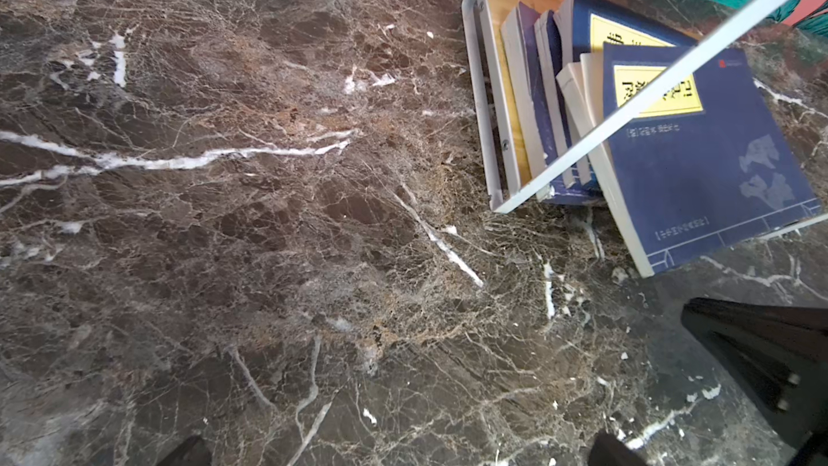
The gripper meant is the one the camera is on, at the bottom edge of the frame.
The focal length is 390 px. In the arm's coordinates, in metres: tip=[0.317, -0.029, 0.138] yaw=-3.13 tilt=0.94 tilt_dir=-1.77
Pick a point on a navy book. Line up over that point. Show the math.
Navy book: pixel (714, 185)
Where the gripper would land: (325, 444)
Gap right in the picture ≈ 0.237 m
Gap up in the picture ≈ 0.142 m
Picture right, in the arm's axes = (cos(yaw), sin(yaw)) = (cos(-3.13), sin(-3.13)) = (-1.000, -0.012)
Picture up, in the arm's axes = (-sin(yaw), cos(yaw)) = (0.012, -1.000)
Move = gap right * picture right + gap up * picture up = 0.237 * (-1.000, -0.012) + 0.142 * (0.012, -1.000) = (-0.235, -0.145) m
Goal = tip + move = (0.317, -0.029) + (-0.235, -0.145) = (0.082, -0.174) m
Length of the move = sqrt((-0.235)^2 + (-0.145)^2) = 0.276 m
Lined up before moving (within 0.02 m)? 0.276 >= 0.02, so no
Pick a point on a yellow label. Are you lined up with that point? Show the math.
Yellow label: pixel (680, 99)
Where the gripper would land: (325, 444)
Gap right in the picture ≈ 0.220 m
Gap up in the picture ≈ 0.199 m
Picture right, in the arm's axes = (cos(yaw), sin(yaw)) = (cos(-3.13), sin(-3.13)) = (-1.000, -0.012)
Picture up, in the arm's axes = (-sin(yaw), cos(yaw)) = (0.012, -1.000)
Move = gap right * picture right + gap up * picture up = 0.220 * (-1.000, -0.012) + 0.199 * (0.012, -1.000) = (-0.218, -0.202) m
Goal = tip + move = (0.317, -0.029) + (-0.218, -0.202) = (0.099, -0.231) m
Length of the move = sqrt((-0.218)^2 + (-0.202)^2) = 0.297 m
Lined up (within 0.02 m)? 0.297 >= 0.02, so no
